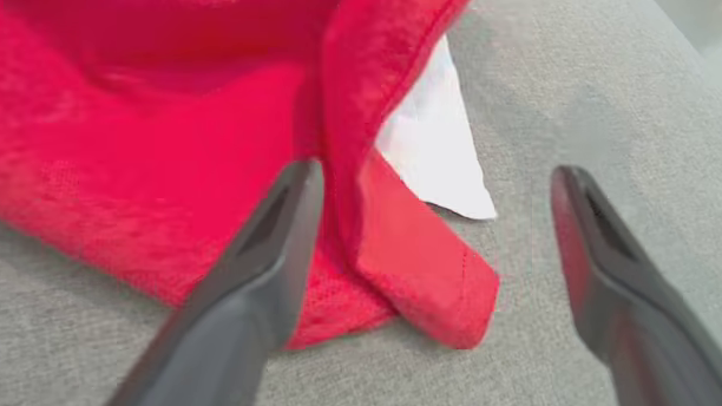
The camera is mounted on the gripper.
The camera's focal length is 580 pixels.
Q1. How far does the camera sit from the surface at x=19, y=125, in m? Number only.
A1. 0.157

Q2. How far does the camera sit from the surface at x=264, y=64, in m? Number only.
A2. 0.200

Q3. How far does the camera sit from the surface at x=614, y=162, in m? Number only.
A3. 0.346

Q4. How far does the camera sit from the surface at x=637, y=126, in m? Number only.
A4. 0.386

